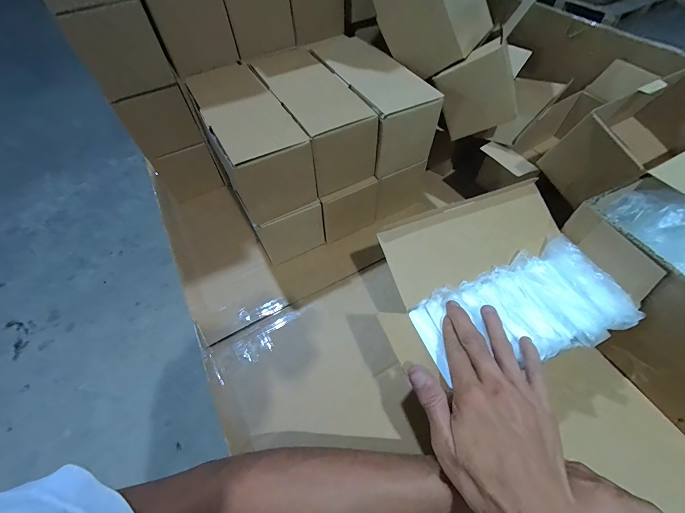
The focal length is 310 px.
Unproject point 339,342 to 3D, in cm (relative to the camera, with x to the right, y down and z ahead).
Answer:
(-0.4, 11.6, 41.0)

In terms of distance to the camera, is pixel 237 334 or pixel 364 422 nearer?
pixel 364 422

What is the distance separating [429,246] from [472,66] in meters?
0.25

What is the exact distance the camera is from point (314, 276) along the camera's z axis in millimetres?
467

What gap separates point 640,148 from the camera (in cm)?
44.4

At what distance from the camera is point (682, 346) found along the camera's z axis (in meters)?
0.30

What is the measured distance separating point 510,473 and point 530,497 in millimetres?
15

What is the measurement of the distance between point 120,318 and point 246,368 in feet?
3.93

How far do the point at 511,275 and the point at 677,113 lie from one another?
38.0 centimetres

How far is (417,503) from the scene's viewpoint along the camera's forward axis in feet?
0.85

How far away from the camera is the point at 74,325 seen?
3.969 feet

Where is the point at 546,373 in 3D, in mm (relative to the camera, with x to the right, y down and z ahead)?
(258, 148, 387)

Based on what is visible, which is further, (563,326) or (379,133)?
(379,133)

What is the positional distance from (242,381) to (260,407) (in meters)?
0.04

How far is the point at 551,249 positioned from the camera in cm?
34.6

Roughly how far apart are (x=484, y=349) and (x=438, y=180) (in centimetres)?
38.2

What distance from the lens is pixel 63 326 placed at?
120.0 centimetres

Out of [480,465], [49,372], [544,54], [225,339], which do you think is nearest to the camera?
[480,465]

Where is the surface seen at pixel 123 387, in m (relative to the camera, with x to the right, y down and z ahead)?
(-0.799, 0.479, 1.119)

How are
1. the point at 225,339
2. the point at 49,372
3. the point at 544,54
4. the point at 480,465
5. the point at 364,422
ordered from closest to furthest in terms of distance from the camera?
the point at 480,465 < the point at 364,422 < the point at 225,339 < the point at 544,54 < the point at 49,372

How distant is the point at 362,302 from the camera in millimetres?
437

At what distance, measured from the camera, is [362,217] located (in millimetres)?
490

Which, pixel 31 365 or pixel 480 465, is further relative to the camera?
pixel 31 365
